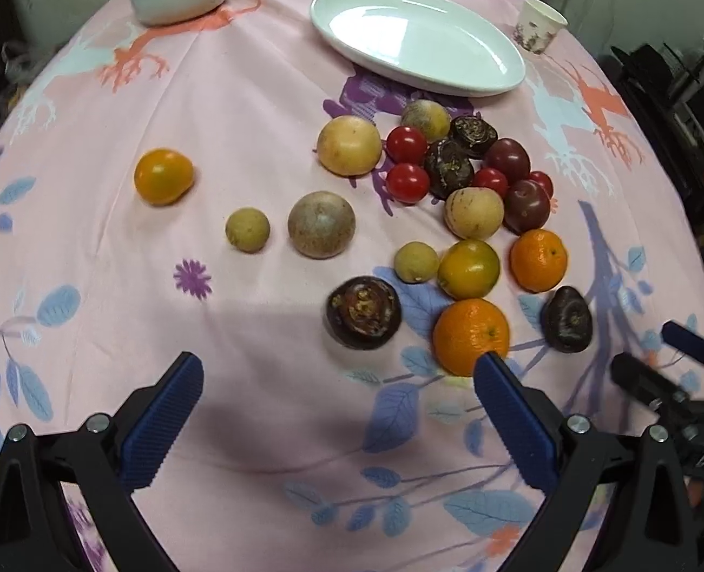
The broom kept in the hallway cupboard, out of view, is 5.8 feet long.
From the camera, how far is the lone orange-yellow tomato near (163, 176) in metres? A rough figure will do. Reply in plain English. 0.18 m, roughly.
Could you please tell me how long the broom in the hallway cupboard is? 5.8 feet
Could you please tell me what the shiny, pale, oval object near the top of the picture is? A plate
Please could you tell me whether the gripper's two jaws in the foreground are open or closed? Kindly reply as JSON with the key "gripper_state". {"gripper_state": "open"}
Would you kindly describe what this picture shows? A gripper is reaching over a table covered with a pink patterned cloth, on which assorted fruits or vegetables in orange, red, tan and dark colours are scattered near a pale dish and a small cup.
